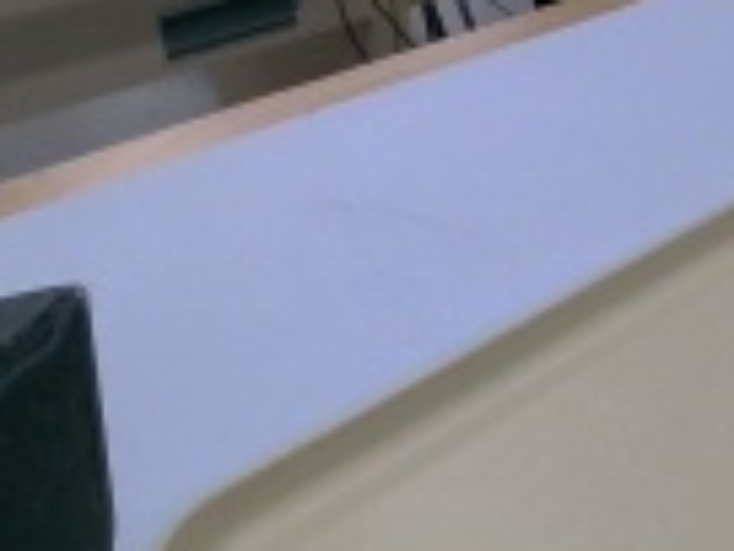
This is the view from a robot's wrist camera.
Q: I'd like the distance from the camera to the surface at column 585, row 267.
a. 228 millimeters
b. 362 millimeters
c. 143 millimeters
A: b
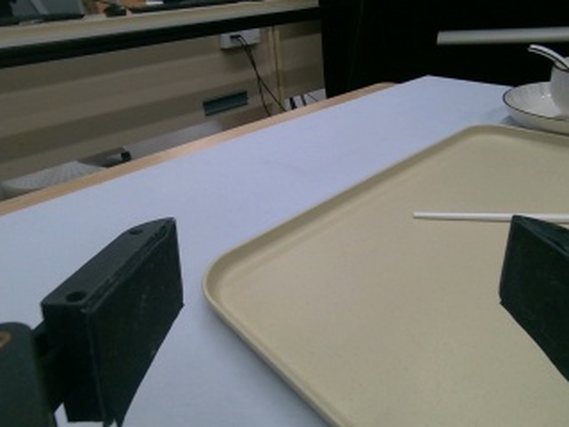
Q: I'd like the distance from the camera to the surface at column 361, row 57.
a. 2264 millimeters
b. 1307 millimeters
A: b
